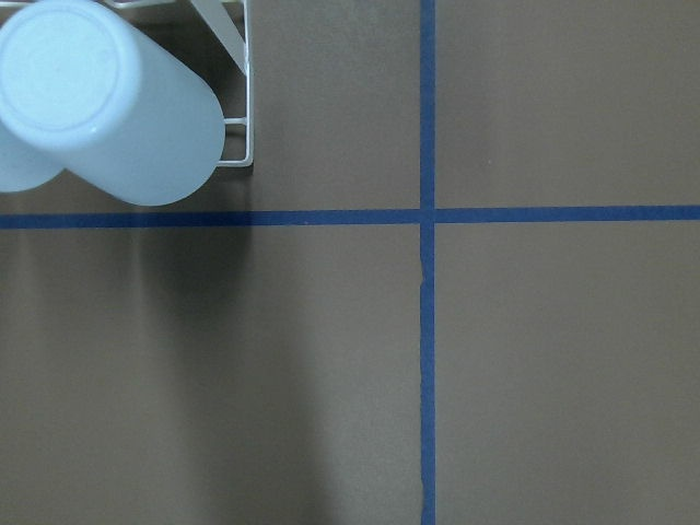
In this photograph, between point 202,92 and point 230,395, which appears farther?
point 230,395

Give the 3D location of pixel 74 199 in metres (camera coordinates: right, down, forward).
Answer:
(-0.186, -0.041, 0.340)

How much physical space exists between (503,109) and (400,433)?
0.748 ft

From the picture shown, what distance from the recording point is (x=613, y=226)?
33.7 centimetres

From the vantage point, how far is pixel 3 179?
0.238m

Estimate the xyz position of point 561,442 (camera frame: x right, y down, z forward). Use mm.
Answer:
(143, 123, 343)

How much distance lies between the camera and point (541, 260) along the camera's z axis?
33.9 centimetres

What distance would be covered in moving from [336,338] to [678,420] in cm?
23.9

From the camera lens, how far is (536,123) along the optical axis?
335mm

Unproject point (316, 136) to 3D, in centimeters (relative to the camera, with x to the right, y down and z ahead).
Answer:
(-2.3, -8.3, 33.7)

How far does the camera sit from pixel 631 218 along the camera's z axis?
33.6 cm

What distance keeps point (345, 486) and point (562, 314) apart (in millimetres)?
188

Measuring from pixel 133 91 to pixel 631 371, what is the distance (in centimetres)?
33.9

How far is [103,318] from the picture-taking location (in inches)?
13.52

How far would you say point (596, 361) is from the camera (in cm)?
34.1

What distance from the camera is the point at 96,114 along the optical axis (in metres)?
0.176

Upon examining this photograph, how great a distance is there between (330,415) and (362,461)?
1.51 inches

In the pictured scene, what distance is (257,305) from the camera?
342 millimetres

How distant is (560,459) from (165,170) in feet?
1.014

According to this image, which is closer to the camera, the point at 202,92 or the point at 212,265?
the point at 202,92
